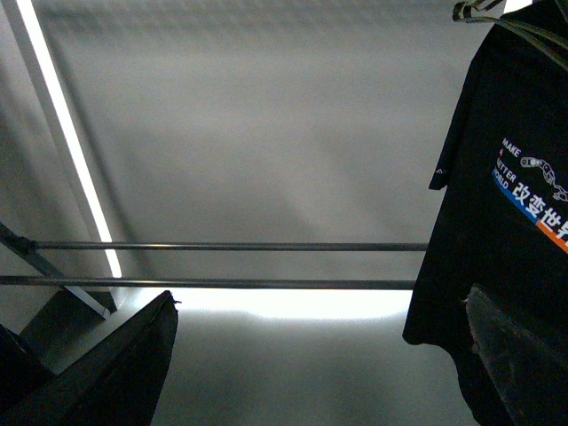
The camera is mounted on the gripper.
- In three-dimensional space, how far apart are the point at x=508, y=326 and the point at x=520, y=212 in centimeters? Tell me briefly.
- approx 59.3 cm
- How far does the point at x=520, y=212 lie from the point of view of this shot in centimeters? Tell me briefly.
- That's 57.2 cm.
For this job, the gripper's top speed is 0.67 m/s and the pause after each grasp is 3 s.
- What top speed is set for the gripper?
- 0.67 m/s
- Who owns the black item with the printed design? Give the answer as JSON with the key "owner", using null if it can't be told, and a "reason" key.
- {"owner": null, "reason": "The photo can't show who owns it."}
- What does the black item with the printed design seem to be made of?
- It seems to be made of fabric.
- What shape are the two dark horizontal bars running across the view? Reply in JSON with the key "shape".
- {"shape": "long, thin and straight"}
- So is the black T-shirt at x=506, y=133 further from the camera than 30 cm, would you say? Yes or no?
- Yes
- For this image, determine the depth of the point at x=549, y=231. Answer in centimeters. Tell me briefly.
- About 53.0 cm.
